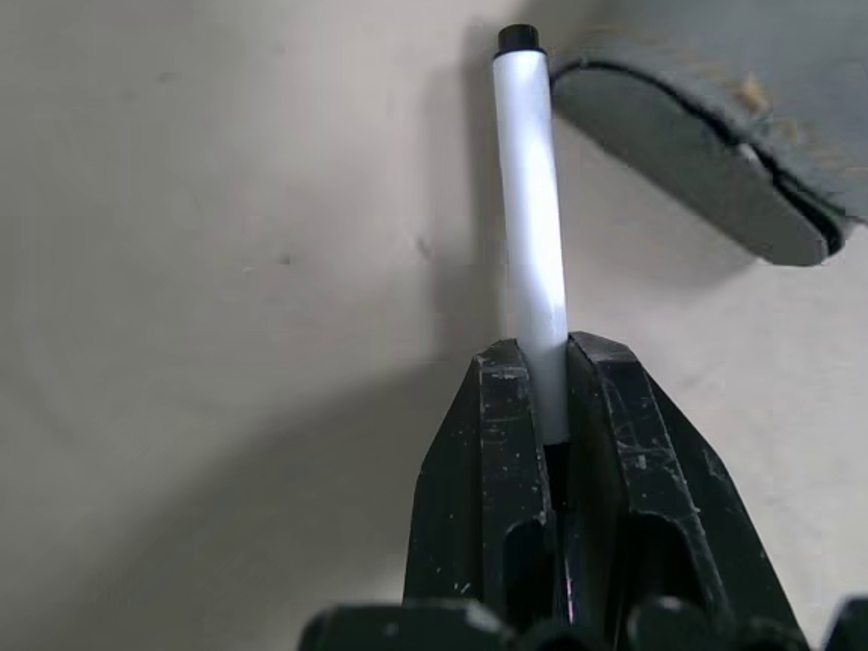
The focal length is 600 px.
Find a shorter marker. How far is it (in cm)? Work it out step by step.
Pixel: (529, 228)
Edges: (519, 47), (548, 445)
Apparent size = √((548 − 519)² + (445 − 47)²) = 399 px
Physical size ≈ 6.4 cm
Depth = focal length × physical size / apparent size = 600 × 6.4 / 399 = 9.6 cm
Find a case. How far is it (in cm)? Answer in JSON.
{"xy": [754, 91], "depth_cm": 9.0}
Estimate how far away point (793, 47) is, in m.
0.093
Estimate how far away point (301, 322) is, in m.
0.107
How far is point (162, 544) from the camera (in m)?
0.102
